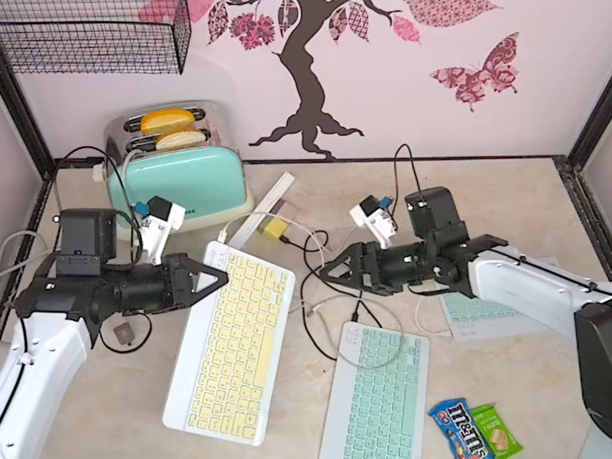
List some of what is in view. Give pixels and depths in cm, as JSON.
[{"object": "yellow USB charger", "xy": [273, 227], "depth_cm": 108.9}]
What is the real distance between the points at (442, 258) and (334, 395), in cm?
31.4
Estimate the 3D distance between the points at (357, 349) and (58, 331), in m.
0.55
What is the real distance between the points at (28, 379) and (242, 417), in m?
0.33
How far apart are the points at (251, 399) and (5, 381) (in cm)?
34.9
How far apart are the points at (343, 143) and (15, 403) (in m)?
0.90
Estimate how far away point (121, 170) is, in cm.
97.2
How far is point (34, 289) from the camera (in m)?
0.57
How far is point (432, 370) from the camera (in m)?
0.93
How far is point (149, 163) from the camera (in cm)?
98.3
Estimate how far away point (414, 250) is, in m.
0.81
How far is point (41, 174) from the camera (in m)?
1.25
